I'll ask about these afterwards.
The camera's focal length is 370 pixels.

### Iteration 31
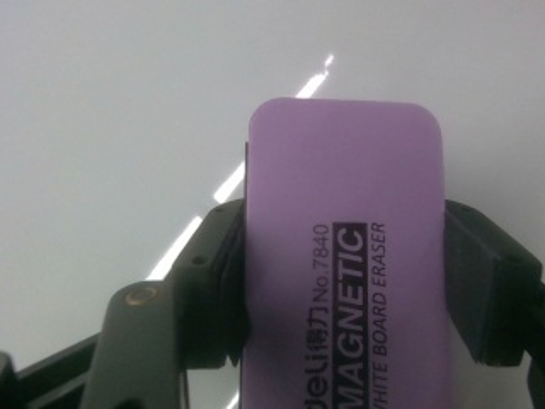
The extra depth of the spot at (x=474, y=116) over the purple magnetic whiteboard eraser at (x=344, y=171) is 74 mm.
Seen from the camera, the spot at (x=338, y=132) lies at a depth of 84 mm.
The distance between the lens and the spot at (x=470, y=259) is 68 mm.
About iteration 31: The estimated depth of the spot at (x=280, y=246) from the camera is 82 mm.

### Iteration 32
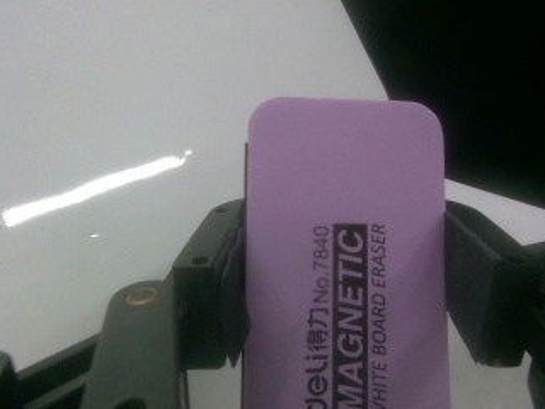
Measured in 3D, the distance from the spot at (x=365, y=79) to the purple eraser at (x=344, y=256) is 256 mm.
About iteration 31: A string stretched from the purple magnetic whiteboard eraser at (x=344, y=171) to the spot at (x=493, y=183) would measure 107 mm.

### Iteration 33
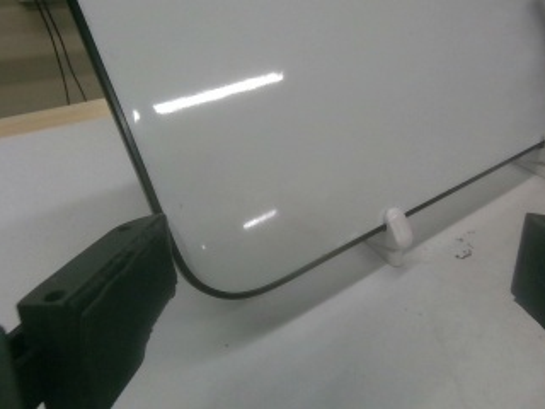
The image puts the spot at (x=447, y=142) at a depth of 226 mm.
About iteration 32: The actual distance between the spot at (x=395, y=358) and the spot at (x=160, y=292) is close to 52 mm.
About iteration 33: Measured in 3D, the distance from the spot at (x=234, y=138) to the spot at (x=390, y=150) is 92 mm.
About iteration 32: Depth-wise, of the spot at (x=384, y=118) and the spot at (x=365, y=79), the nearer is the spot at (x=384, y=118).
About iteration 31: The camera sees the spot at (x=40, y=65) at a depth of 187 mm.
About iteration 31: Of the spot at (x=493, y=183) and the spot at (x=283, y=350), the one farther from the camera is the spot at (x=493, y=183).
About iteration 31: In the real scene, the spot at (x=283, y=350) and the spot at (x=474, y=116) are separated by 137 mm, point to point.
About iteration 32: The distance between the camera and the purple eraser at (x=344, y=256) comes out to 81 mm.
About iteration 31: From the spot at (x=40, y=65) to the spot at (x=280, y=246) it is 172 mm.
